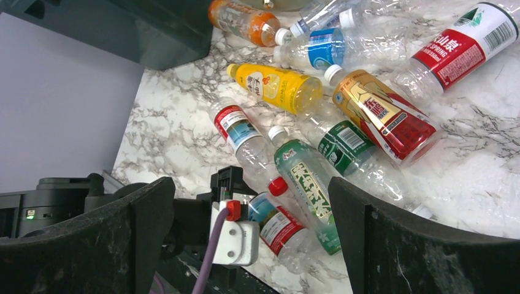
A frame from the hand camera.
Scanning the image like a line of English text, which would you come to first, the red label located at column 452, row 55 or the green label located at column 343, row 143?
The green label
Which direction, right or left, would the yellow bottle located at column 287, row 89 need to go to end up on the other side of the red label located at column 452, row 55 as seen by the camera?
Right
